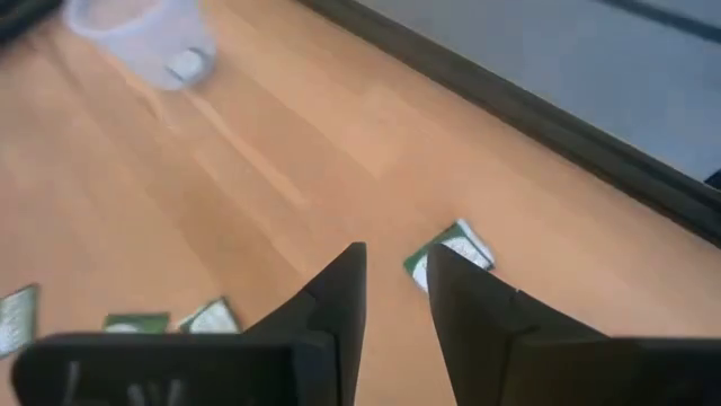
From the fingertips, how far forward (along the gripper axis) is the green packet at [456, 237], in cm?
About 13.3 centimetres.
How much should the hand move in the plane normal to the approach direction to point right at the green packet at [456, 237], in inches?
Move 2.2 inches right and 2.2 inches down.
